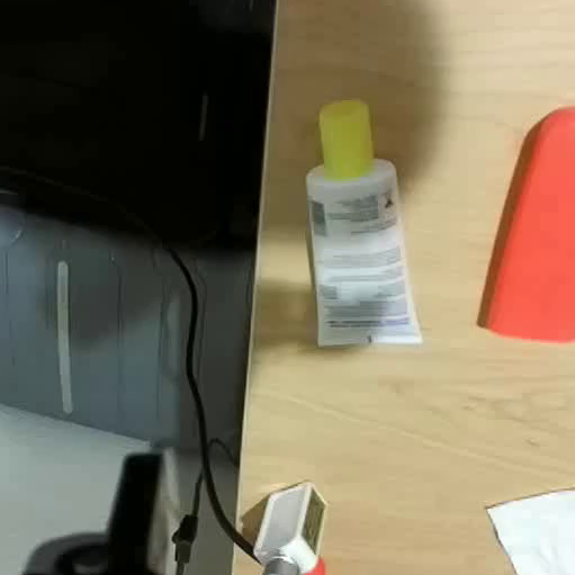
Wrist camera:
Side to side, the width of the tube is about 4cm.
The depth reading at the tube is 39cm.
